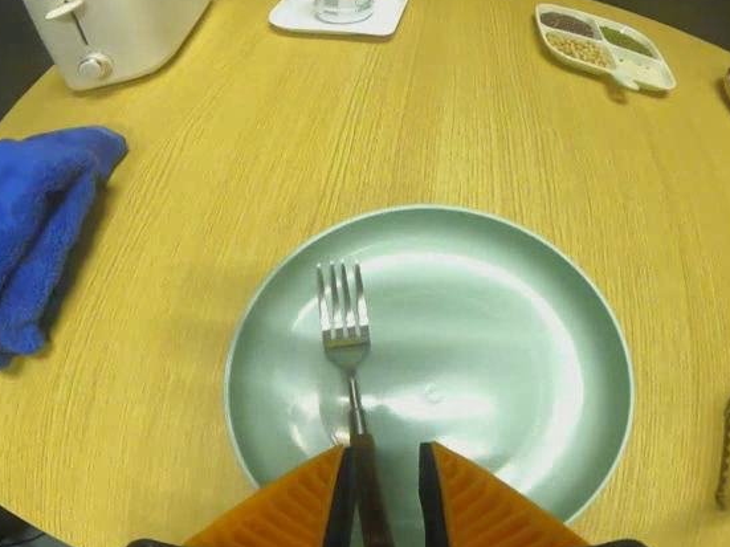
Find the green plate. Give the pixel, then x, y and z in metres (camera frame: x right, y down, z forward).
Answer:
[543, 319], at (0.097, 0.029, 0.217)

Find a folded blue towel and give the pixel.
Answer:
(0, 239)

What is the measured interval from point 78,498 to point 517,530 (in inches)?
9.75

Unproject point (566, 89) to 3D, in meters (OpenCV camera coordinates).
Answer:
(0.182, -0.196, 0.326)

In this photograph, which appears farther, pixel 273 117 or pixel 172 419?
pixel 273 117

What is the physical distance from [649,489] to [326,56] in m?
0.454

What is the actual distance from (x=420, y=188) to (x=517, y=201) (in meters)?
0.066

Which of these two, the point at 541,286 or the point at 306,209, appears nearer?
the point at 541,286

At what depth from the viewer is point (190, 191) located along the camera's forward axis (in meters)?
0.272

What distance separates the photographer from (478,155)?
0.286 metres

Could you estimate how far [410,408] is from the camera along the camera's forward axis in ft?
0.662

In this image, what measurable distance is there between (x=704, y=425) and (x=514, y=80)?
1.156 feet

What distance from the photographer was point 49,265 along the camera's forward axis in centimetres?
20.7

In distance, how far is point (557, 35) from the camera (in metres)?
0.352

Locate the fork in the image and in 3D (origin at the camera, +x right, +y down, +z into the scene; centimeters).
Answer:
[354, 386], at (-0.6, 6.4, 20.4)

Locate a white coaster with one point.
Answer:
(387,15)

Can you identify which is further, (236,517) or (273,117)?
(273,117)

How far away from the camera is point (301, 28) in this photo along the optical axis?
0.351 meters

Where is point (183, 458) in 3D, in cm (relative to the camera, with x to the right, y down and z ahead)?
(-10.0, 11.4, 19.5)

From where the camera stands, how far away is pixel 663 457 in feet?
0.605

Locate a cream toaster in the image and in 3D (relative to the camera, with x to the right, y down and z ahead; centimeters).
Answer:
[119,0], at (-20.6, -25.2, 22.8)

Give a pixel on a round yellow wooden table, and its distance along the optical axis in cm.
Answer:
(277, 147), 28.8 cm

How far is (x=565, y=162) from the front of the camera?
285 millimetres
